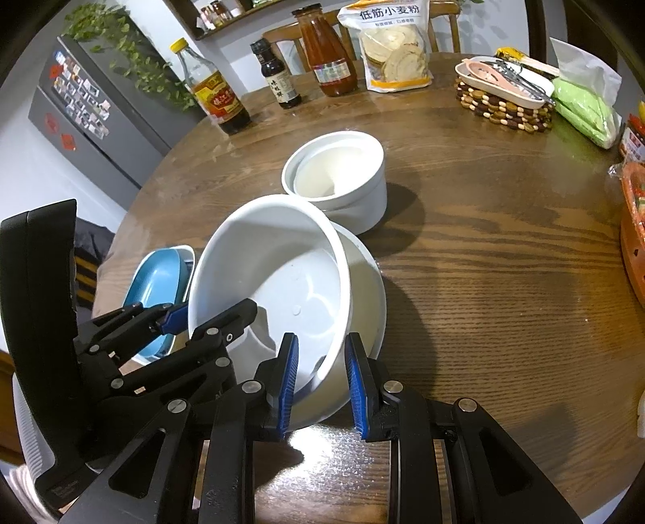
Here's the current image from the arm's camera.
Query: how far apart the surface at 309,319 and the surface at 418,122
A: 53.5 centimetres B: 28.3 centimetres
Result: B
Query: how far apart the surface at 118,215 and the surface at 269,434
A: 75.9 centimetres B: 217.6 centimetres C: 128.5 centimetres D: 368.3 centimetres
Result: B
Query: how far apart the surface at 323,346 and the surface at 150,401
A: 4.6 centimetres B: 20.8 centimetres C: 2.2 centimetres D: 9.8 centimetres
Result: D
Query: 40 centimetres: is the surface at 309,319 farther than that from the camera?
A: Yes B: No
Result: B
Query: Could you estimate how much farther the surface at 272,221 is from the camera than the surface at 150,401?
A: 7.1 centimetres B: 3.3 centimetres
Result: A
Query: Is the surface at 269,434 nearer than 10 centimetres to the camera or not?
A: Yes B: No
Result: A
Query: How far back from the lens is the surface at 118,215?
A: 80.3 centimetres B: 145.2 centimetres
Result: B
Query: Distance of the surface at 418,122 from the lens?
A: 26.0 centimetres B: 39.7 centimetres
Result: A
